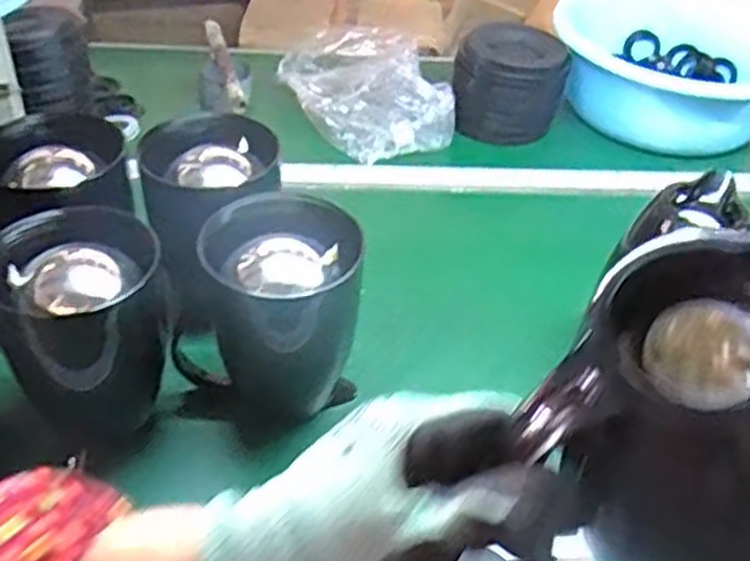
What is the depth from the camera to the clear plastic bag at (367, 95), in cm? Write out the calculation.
Edges: (284, 84), (449, 84)
True span parallel to the image plane ≈ 23.9 cm
Apparent span = 449 − 284 = 165 px
Focal length ≈ 780 px
Distance = focal length × true span / apparent span = 780 × 23.9 / 165 = 113.0 cm
